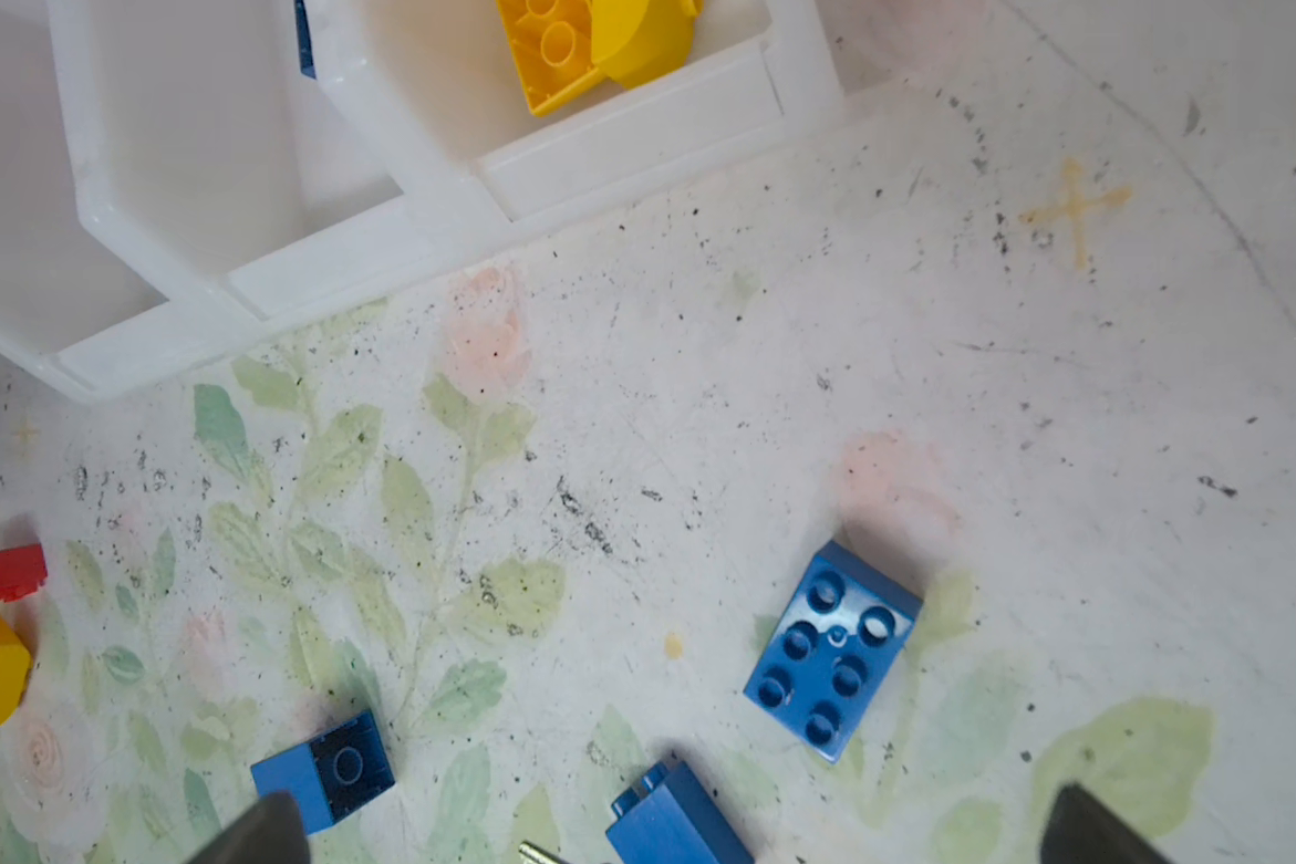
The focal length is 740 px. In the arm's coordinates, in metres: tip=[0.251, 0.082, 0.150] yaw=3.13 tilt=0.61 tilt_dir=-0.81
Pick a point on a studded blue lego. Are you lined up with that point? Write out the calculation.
Studded blue lego: pixel (843, 627)
Going straight down, the gripper lands at: (879, 570)
Gap right in the picture: about -0.008 m
Gap up in the picture: about -0.014 m
Picture right, in the arm's axes = (cos(yaw), sin(yaw)) = (cos(3.13), sin(3.13)) = (-1.000, 0.012)
Picture up, in the arm's axes = (-sin(yaw), cos(yaw)) = (-0.012, -1.000)
Move = gap right * picture right + gap up * picture up = -0.008 * (-1.000, 0.012) + (-0.014) * (-0.012, -1.000) = (0.008, 0.014) m
Target = tip + move = (0.251, 0.082) + (0.008, 0.014) = (0.259, 0.096) m
Length of the move = sqrt(0.008^2 + 0.014^2) = 0.016 m
Lined up (within 0.02 m)? 0.016 < 0.02, so yes
